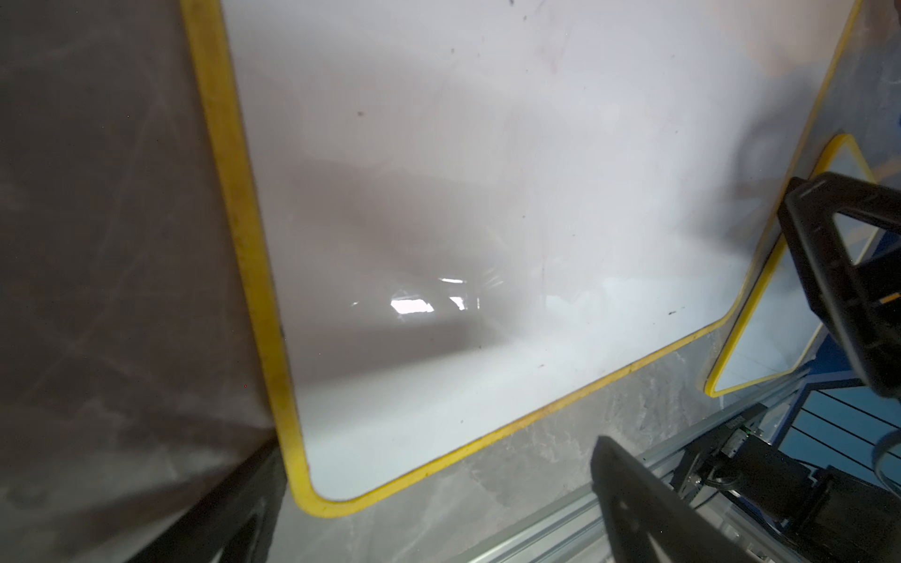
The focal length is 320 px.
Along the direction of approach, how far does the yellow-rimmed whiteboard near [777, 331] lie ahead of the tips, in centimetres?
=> 18.2
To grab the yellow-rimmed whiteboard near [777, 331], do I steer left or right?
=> right
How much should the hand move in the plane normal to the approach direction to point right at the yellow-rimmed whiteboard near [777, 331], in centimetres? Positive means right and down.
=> 32.0, 9.0
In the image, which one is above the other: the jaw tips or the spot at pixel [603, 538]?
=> the jaw tips
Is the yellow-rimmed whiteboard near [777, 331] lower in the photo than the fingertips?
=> no
